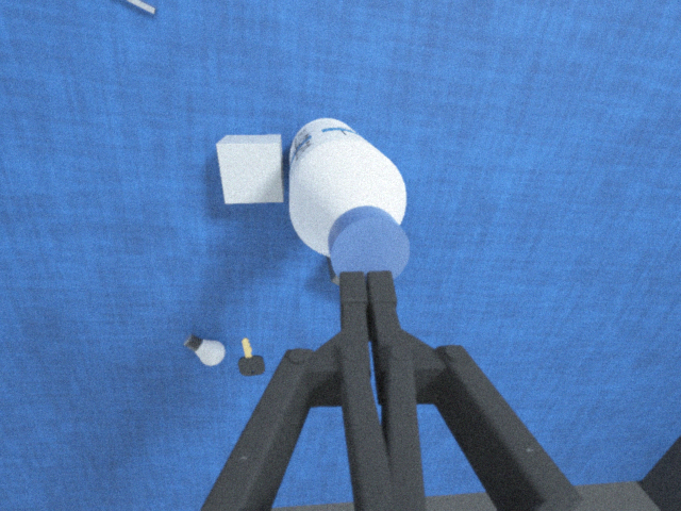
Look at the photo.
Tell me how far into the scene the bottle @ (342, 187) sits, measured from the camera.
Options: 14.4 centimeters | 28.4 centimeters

14.4 centimeters

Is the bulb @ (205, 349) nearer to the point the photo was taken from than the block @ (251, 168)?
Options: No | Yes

No

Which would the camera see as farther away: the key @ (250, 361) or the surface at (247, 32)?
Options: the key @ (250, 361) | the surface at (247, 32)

the key @ (250, 361)

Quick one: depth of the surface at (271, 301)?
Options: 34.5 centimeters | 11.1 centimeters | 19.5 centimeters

34.5 centimeters

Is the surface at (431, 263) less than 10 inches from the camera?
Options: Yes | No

No

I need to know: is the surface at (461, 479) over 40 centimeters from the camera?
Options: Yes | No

Yes

